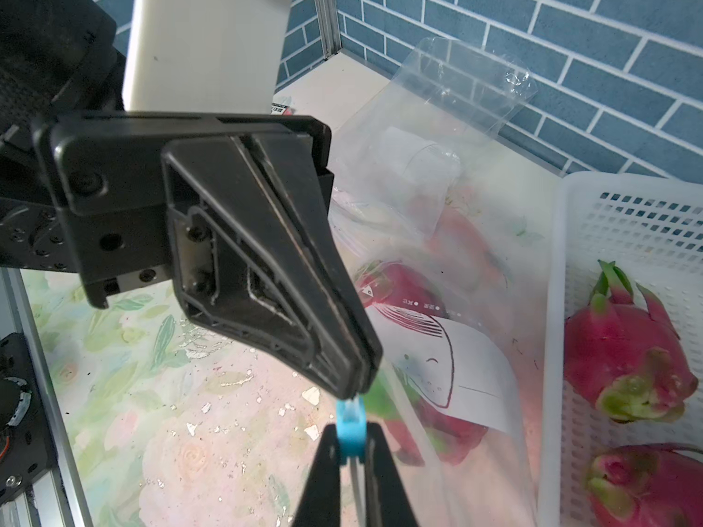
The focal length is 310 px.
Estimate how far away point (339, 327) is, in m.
0.081
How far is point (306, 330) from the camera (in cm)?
8.5
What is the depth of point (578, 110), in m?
0.429
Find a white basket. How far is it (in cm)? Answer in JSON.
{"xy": [695, 240], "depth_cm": 34.3}
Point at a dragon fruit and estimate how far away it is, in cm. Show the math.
Position in the image: (627, 370)
Edges: (590, 403), (663, 307)
Apparent size = √((663 - 590)² + (403 - 307)²) = 121 px
Actual size ≈ 10.8 cm
Distance = focal length · actual size / apparent size = 310 · 10.8 / 121 = 27.7 cm
